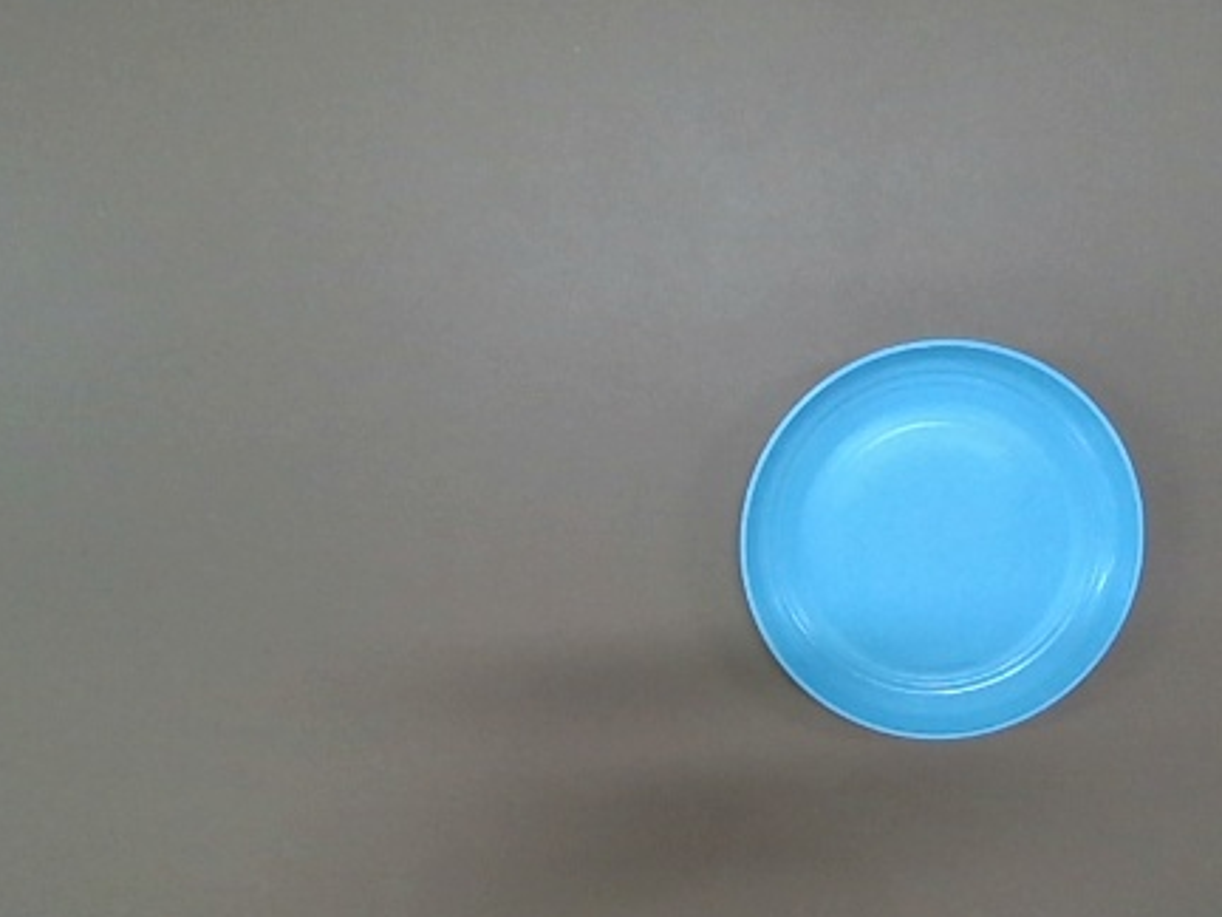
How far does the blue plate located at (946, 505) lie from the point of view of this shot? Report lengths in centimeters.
Looks like 55.1 centimeters.

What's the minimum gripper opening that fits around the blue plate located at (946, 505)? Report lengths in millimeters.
My estimate is 195 millimeters.

